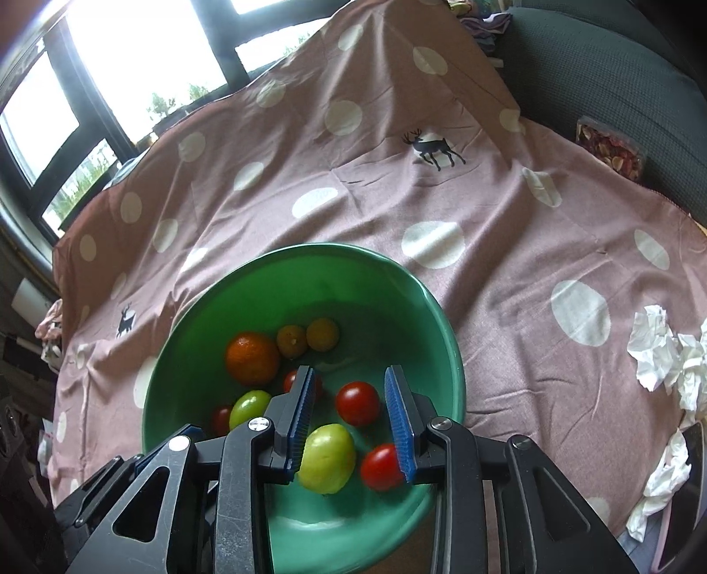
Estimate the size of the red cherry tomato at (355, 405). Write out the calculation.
Real size ≈ 2.8 cm
Edge pixels: (336, 411), (379, 398)
Apparent size = sqrt((379 - 336)^2 + (411 - 398)^2) = 45 px
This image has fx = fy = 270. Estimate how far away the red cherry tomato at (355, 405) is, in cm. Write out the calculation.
Distance from the camera = focal length * real size / apparent size = 270 * 2.8 / 45 = 16.8 cm
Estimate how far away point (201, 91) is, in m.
0.774
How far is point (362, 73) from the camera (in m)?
0.343
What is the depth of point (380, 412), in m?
0.168
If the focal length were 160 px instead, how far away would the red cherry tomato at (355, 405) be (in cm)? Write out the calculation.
Distance from the camera = focal length * real size / apparent size = 160 * 2.8 / 45 = 10.0 cm
